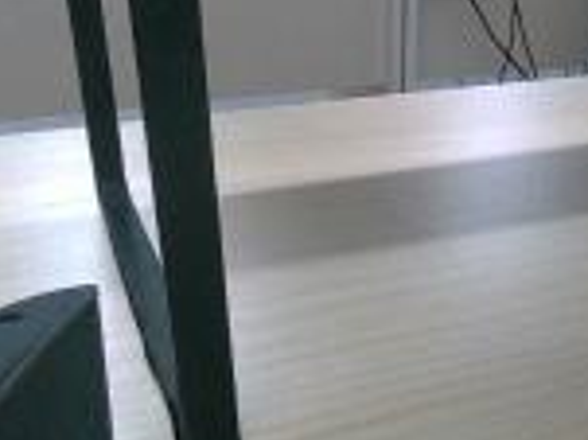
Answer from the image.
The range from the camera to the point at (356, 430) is 22.5cm.
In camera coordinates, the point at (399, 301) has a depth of 28.8cm.
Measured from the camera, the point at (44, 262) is 33.3cm away.
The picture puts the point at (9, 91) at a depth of 147.1cm.
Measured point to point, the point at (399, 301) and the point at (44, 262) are 13.9cm apart.
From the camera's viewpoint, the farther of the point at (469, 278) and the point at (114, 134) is the point at (114, 134).
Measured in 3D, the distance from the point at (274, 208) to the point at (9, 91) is 121.7cm.
